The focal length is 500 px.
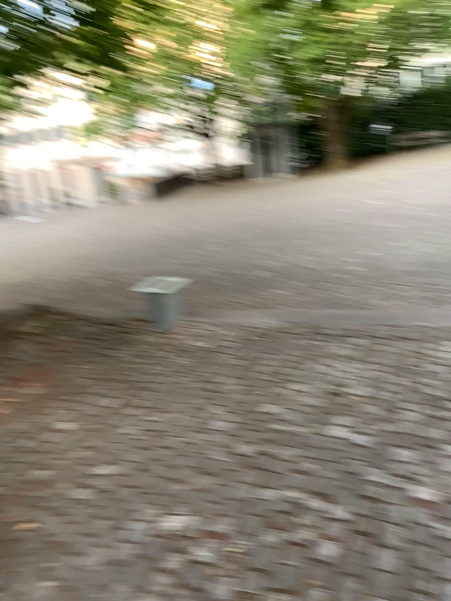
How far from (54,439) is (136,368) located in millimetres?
914

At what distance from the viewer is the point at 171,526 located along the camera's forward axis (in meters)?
2.03

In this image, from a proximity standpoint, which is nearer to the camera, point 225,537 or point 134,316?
point 225,537

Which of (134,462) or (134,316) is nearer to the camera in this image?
(134,462)

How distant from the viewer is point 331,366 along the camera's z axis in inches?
129

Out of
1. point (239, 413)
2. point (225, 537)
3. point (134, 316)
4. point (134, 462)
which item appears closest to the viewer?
point (225, 537)

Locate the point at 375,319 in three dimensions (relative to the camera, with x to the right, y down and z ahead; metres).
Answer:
(1.17, 0.16, 3.93)

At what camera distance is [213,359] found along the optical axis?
3611mm

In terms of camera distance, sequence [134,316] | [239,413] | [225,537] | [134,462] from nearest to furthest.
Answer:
[225,537] < [134,462] < [239,413] < [134,316]

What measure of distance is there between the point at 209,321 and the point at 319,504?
8.17 feet

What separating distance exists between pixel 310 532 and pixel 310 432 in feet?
2.29

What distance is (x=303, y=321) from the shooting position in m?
4.10

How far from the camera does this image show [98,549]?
1960mm

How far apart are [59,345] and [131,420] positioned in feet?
5.08

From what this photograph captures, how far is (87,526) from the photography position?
2.10 metres

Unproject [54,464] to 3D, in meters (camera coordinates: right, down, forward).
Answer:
(-0.88, 0.85, 2.56)

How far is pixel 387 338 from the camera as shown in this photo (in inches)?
140

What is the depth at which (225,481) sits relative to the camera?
7.41ft

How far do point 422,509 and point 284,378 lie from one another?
4.41 feet

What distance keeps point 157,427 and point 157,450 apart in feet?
0.78

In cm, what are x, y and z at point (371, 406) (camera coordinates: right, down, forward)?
(79, 58, 272)

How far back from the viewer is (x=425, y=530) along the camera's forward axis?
184 cm
